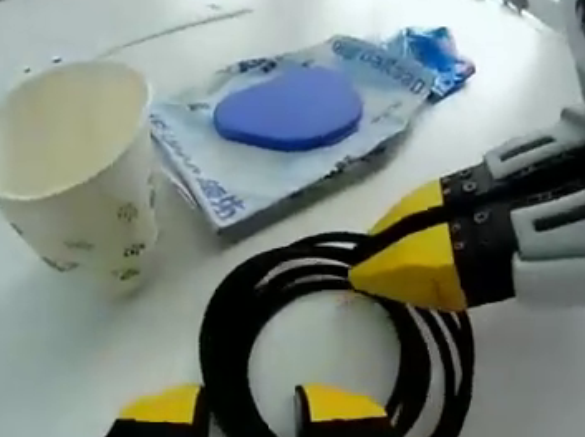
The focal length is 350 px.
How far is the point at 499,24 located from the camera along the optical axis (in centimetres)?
65.0

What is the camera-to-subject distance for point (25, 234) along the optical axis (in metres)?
0.08

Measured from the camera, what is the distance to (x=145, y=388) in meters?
0.11

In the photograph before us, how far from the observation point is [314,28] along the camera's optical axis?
0.35 m

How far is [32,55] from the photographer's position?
0.878 feet

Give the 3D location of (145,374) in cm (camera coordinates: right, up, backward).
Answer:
(-5.6, -6.1, -11.7)

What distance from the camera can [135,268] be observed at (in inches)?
4.91

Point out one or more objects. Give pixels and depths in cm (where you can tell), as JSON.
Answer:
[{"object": "paper cup", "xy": [68, 171], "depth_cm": 12.2}, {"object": "crumpled blue wrapper", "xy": [431, 55], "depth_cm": 32.1}, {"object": "flat plastic packet", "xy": [242, 182], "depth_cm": 17.6}, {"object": "black cable", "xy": [333, 320]}]

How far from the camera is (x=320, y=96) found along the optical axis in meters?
0.23

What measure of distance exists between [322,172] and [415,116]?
128 millimetres

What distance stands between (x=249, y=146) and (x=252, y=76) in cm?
8.1

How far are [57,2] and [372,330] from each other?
63.2cm

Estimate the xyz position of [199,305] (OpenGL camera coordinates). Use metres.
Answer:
(-0.038, -0.036, -0.139)

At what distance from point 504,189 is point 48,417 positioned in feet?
0.65

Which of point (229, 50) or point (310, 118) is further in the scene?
point (229, 50)

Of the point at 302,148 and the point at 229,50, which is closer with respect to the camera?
the point at 302,148

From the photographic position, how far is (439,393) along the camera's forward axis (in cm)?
12.8

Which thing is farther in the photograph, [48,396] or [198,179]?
[198,179]
